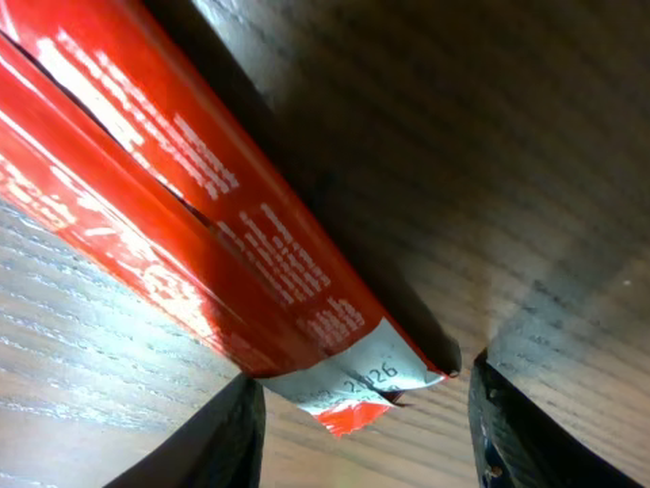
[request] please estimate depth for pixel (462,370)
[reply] 9.2 cm
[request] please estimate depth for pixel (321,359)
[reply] 8.0 cm
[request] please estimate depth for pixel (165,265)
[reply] 6.4 cm
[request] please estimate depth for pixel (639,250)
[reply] 6.7 cm
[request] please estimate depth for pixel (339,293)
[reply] 7.0 cm
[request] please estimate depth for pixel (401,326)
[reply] 8.3 cm
